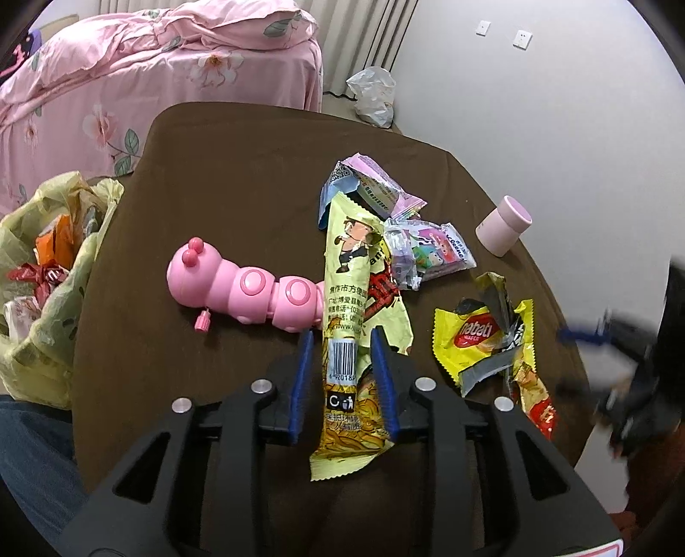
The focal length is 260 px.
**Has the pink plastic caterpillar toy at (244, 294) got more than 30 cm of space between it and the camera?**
no

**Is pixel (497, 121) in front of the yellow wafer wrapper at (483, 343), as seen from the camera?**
no

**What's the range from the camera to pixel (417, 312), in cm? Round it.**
Its depth is about 20 cm.

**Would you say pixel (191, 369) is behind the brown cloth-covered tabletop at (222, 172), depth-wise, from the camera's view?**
no

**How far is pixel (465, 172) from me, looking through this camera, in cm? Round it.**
It's roughly 45 cm from the lens.

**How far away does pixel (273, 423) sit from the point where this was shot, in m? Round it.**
0.06 m or so.

